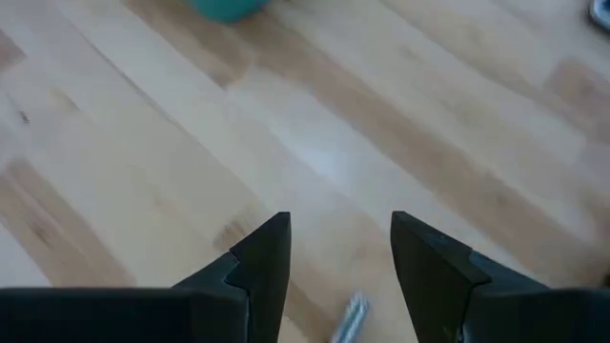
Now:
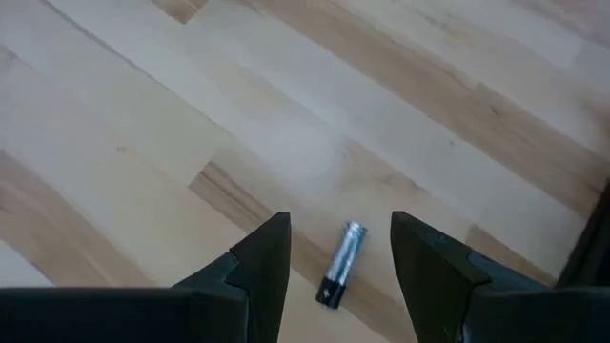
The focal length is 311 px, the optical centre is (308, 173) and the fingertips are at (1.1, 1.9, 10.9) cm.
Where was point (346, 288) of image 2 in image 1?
out of view
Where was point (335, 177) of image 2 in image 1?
[345, 246]
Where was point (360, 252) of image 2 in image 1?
[362, 326]
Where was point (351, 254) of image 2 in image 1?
[353, 326]
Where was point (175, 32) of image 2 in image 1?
[215, 97]
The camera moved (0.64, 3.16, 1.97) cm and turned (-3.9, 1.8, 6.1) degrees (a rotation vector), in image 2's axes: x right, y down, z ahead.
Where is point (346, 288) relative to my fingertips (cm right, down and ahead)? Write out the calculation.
In image 1: out of view, so can't triangulate
Estimated depth ≈ 18.3 cm
Right of the camera = (x - centre x) * depth / focal length = (346 - 308) * 18.3 / 311 = 2.2 cm
Down from the camera = (y - centre y) * depth / focal length = (288 - 173) * 18.3 / 311 = 6.8 cm
Offset = (right, down, depth) - fingertips = (2.2, 6.8, 18.3) - (1.1, 1.9, 10.9) = (1.1, 4.9, 7.4) cm
Between the fingers? no
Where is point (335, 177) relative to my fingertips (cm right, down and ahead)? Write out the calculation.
In image 1: (345, 246)
Lens distortion: small
With the camera's turn undone = (345, 246) rotated by (3.9, -1.8, -6.1) degrees = (341, 220)
Parallax in y = 220 - 177 = 43 px
Pixels from centre = 220 - 173 = 47 px
Depth = (focal length * move down - pixels from centre * move ahead) / parallax = (311 * 3.16 - 47 * 1.97) / 43 = (982.76 - 92.59) / 43 = 890.17 / 43 = 20.7 cm
Right of the camera = (x - centre x) * depth / focal length = (335 - 308) * 20.7 / 311 = 1.8 cm
Down from the camera = (y - centre y) * depth / focal length = (177 - 173) * 20.7 / 311 = 0.3 cm
Offset = (right, down, depth) - fingertips = (1.8, 0.3, 20.7) - (1.1, 1.9, 10.9) = (0.7, -1.6, 9.8) cm
Between the fingers? no
